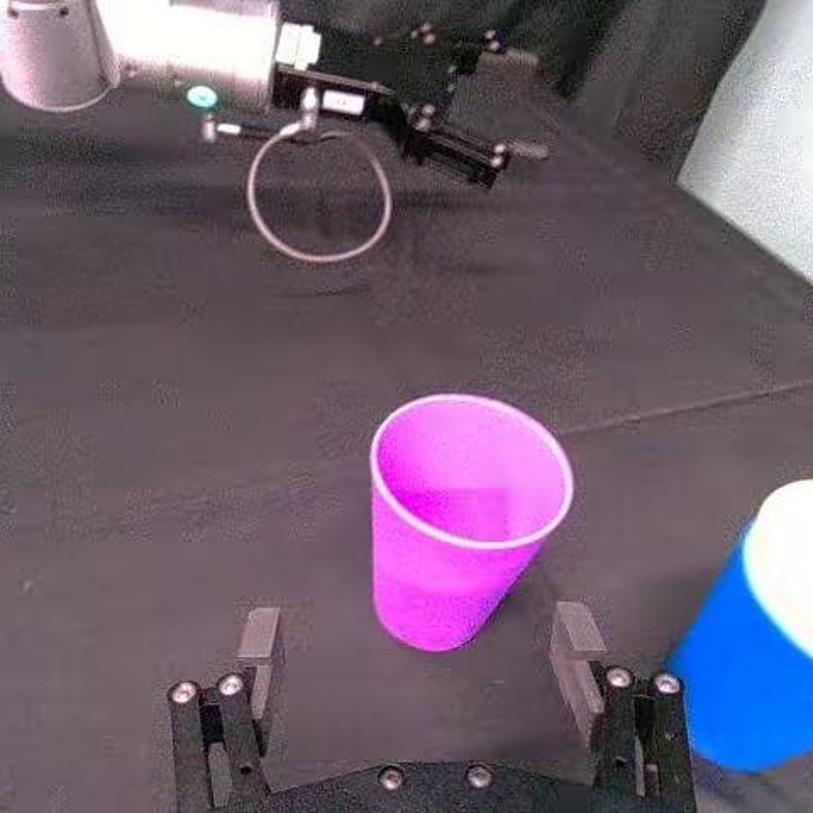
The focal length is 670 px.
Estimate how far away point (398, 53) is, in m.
0.357
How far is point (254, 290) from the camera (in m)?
0.408
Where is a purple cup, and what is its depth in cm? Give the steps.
Position in the image: (473, 478)
Endpoints: (471, 394), (475, 633)
Size in the image = √((475 - 471)² + (633 - 394)²) = 239 px
Actual size ≈ 8.7 cm
Distance from the camera = focal length · actual size / size in the image = 670 · 8.7 / 239 = 24.4 cm
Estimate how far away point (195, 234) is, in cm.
44.6
